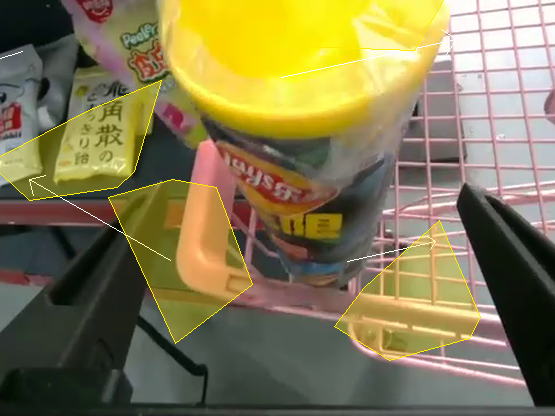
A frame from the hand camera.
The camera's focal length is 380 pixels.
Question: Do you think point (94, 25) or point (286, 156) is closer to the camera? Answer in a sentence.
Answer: Between point (94, 25) and point (286, 156), the one more in the foreground is point (286, 156).

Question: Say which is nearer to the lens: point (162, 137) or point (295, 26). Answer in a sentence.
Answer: Of point (162, 137) and point (295, 26), the one in front from the camera's view is point (295, 26).

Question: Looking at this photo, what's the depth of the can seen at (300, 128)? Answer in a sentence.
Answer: The distance from the camera to the can seen at (300, 128) is 7.9 cm.

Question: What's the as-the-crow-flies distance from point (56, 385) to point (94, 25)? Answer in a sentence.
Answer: Point (56, 385) and point (94, 25) sit about 39.6 cm from each other.

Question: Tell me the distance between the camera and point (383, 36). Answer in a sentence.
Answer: The distance between the lens and point (383, 36) is 7.6 cm.

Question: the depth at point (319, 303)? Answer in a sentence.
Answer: The depth of point (319, 303) is 16.9 cm.

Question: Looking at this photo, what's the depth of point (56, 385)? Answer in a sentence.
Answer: The distance from the camera to point (56, 385) comes out to 6.1 cm.

